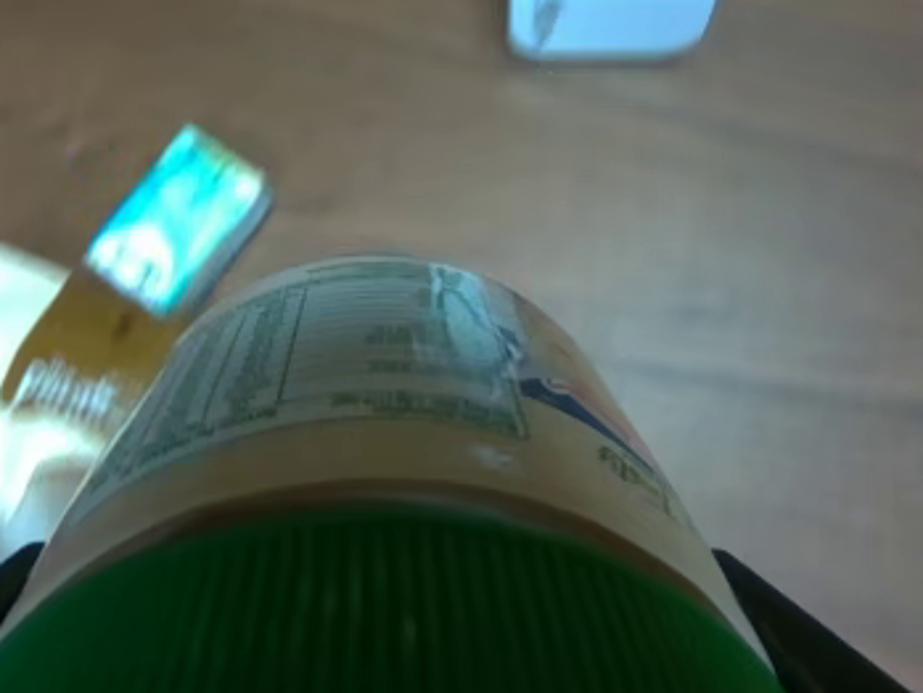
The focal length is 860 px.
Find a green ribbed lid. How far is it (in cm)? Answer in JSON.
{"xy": [337, 630], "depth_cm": 5.6}
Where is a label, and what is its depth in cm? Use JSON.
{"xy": [379, 379], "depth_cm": 8.1}
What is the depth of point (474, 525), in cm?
6.4
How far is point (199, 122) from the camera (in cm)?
42.7
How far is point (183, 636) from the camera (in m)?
0.057
